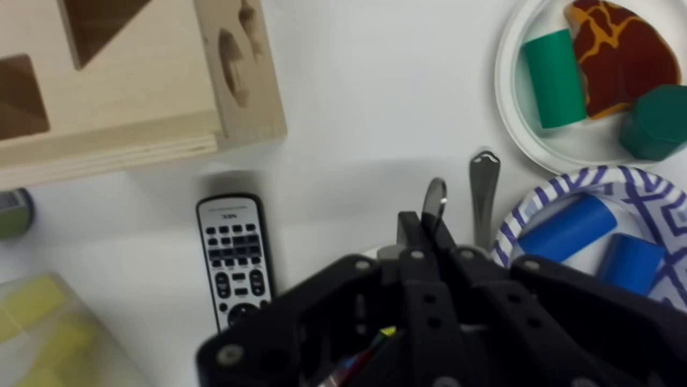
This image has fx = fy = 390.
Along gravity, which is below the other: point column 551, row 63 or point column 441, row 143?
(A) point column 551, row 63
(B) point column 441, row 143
B
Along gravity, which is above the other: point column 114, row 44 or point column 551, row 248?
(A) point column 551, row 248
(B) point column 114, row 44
B
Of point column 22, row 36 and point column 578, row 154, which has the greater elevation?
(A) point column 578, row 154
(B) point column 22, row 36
B
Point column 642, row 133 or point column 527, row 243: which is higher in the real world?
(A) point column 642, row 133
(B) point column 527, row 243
A
